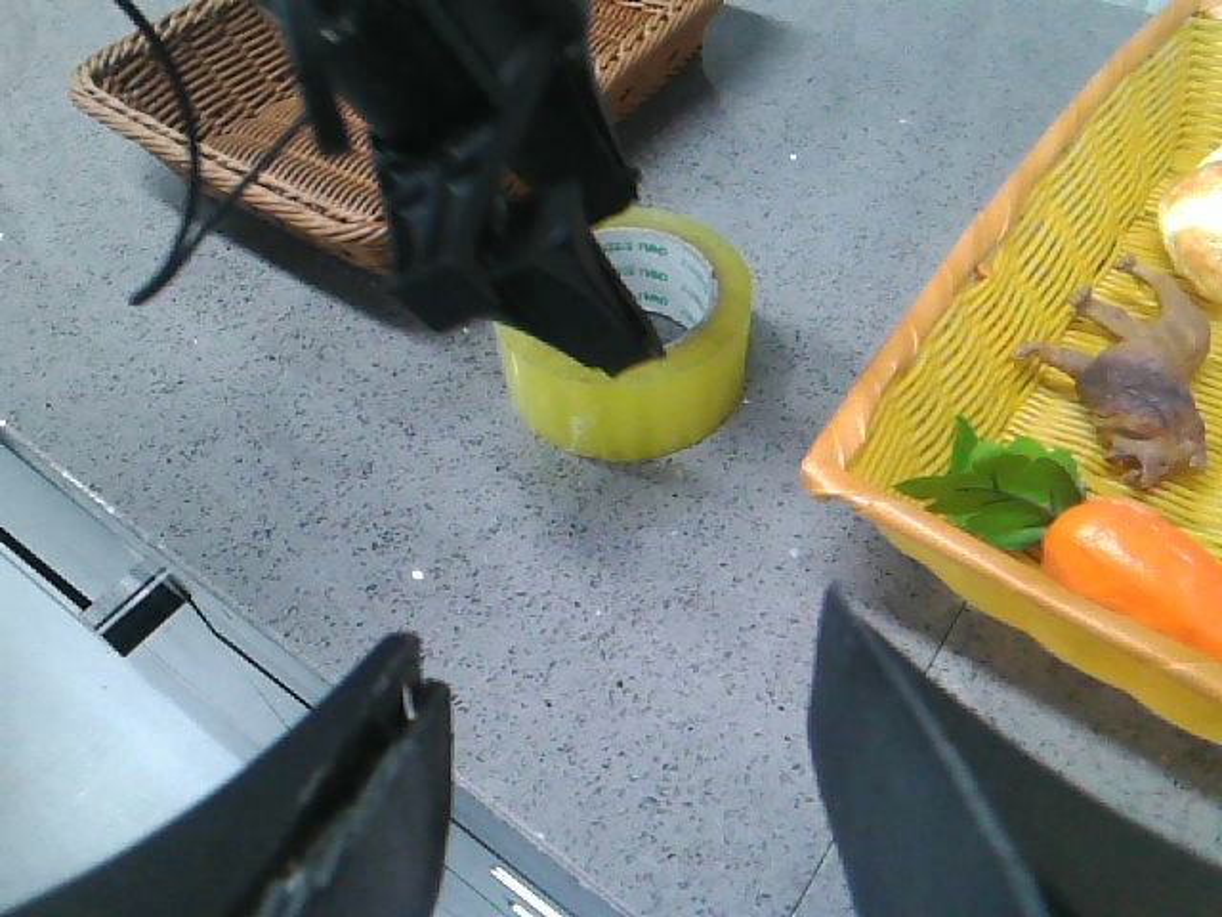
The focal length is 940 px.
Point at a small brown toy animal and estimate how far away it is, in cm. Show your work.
Location: (1135, 392)
Edges: (1075, 294), (1206, 444)
Size in pixels = √((1206 − 1075)² + (444 − 294)²) = 199 px
True size ≈ 7.4 cm
Distance = focal length × true size ÷ size in pixels = 940 × 7.4 ÷ 199 = 35.0 cm
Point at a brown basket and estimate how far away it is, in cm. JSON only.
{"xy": [235, 75], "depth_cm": 55.3}
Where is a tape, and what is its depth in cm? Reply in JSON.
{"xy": [690, 277], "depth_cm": 42.1}
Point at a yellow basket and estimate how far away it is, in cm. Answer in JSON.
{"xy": [1079, 201], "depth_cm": 43.0}
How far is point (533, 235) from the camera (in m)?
0.27
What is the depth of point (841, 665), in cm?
10.1
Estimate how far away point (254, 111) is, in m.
0.56
